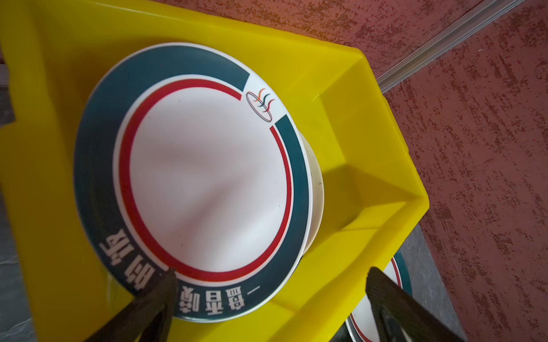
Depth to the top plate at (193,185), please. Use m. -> 0.138
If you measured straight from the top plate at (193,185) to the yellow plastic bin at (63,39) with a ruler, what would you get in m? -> 0.108
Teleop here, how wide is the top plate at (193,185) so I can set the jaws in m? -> 0.168
